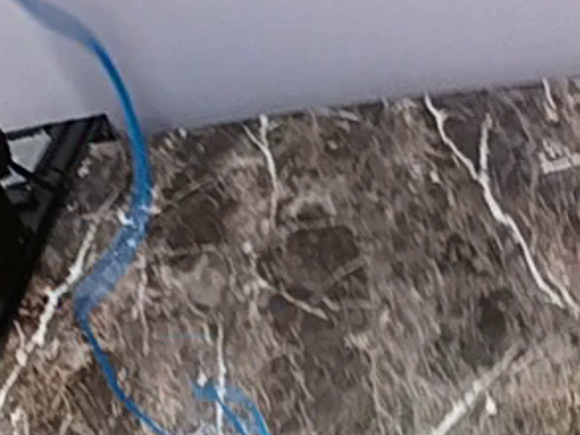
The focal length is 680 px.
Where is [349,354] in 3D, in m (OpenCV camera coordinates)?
(0.038, 0.090, 0.435)

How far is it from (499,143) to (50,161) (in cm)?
45.5

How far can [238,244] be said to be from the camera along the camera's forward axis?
53.7cm

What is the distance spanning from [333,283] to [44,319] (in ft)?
0.76

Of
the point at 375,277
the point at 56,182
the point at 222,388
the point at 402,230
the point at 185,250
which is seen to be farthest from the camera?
the point at 56,182

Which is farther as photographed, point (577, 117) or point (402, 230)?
point (577, 117)

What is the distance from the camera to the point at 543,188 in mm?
511

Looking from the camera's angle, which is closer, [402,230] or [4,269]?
[402,230]

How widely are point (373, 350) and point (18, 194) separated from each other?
39.2cm

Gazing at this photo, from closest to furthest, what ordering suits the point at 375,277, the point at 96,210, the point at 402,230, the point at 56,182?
the point at 375,277 → the point at 402,230 → the point at 96,210 → the point at 56,182

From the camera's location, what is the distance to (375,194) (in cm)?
54.8

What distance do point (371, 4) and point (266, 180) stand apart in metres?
0.21

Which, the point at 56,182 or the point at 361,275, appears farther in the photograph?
the point at 56,182

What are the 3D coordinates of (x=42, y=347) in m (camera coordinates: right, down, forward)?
(-0.191, 0.100, 0.495)

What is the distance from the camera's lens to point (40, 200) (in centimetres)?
63.0

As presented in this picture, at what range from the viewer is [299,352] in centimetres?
44.3

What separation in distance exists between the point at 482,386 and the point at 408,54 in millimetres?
388

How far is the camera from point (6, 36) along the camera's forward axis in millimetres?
681

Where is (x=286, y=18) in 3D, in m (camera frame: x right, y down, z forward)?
(-0.005, -0.197, 0.653)

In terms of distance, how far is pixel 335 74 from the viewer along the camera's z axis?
0.69 metres

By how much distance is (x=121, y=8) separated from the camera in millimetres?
654

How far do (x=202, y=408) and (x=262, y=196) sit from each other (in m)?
0.21

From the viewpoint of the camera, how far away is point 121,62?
69.5cm
